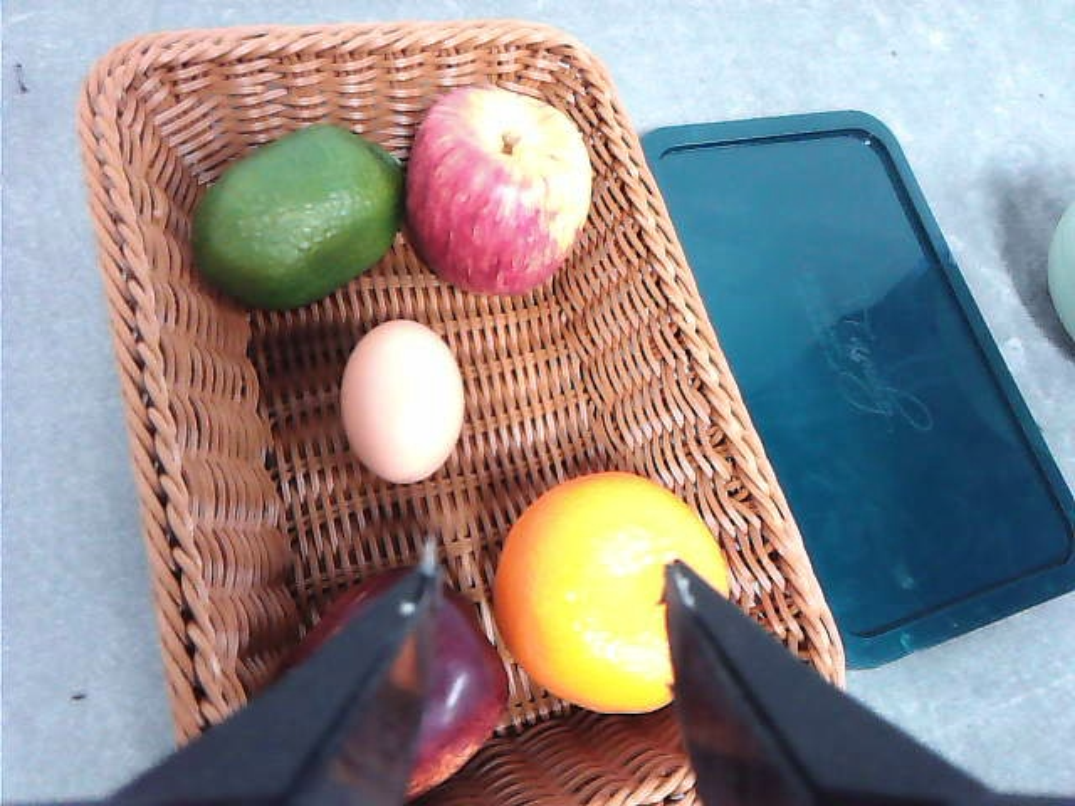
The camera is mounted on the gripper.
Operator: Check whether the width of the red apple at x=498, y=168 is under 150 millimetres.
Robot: Yes
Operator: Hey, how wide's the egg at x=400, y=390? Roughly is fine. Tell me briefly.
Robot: The breadth of the egg at x=400, y=390 is about 42 millimetres.
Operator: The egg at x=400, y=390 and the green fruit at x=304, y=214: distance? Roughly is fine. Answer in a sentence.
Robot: The real-world distance between the egg at x=400, y=390 and the green fruit at x=304, y=214 is approximately 69 millimetres.
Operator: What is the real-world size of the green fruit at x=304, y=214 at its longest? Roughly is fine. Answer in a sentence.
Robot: The longest measurement of the green fruit at x=304, y=214 is around 80 millimetres.
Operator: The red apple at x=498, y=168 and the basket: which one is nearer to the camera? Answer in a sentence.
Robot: Of the red apple at x=498, y=168 and the basket, the lower depth value goes to the red apple.
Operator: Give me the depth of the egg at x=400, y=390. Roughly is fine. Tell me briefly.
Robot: The camera depth at the egg at x=400, y=390 is 261 millimetres.
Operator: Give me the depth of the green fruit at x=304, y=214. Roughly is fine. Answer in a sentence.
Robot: The z-distance from the camera to the green fruit at x=304, y=214 is 262 millimetres.
